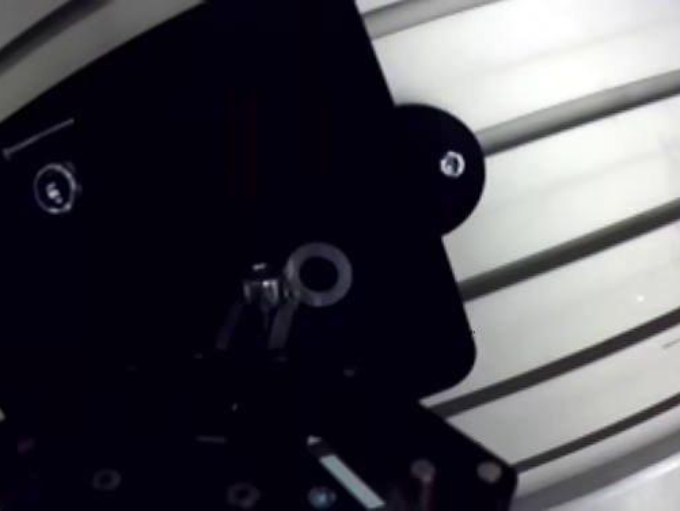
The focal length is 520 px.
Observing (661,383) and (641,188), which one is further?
(661,383)

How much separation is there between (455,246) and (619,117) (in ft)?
0.258

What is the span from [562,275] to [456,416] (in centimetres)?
7.5

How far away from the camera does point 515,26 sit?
0.155m

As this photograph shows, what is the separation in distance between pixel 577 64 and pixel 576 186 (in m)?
0.044

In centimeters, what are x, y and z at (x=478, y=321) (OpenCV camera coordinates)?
(5.3, 2.5, 19.3)

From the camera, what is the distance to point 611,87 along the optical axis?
16.0 cm

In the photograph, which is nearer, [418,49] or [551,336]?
[418,49]

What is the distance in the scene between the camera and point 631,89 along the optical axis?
16.5 cm

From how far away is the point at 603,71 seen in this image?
0.158 meters

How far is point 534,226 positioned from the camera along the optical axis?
0.587ft

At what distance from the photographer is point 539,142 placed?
169mm

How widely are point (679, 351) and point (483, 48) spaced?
16.1 centimetres

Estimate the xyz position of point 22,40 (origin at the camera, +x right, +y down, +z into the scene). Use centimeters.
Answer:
(-12.0, -8.2, 15.7)

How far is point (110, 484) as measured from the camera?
0.266 feet

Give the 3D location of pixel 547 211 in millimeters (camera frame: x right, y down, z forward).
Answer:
(75, -16, 177)

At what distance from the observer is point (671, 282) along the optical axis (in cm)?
18.7

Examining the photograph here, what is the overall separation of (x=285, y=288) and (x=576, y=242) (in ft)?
0.363

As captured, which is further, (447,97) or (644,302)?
(644,302)

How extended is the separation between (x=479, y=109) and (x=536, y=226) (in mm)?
48

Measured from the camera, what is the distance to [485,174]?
164mm
